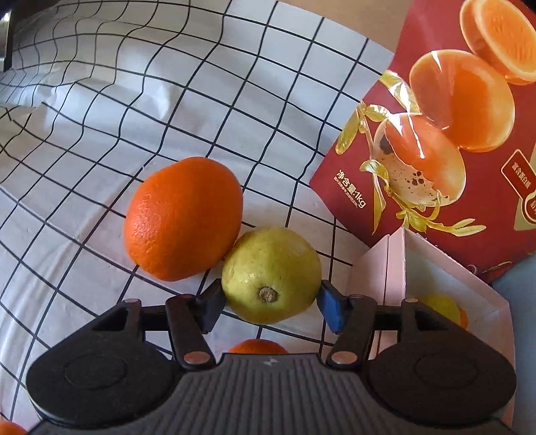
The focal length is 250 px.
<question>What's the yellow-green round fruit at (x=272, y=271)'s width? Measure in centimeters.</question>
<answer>5.2 centimeters</answer>
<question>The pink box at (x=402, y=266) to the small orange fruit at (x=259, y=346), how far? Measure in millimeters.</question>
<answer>100 millimeters</answer>
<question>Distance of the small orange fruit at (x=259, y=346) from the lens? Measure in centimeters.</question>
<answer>12.3 centimeters</answer>
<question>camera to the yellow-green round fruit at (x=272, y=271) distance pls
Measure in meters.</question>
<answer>0.122 meters</answer>
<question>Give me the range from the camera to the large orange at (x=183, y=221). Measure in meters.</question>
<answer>0.120 meters</answer>
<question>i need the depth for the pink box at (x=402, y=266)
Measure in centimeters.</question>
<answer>14.2 centimeters</answer>
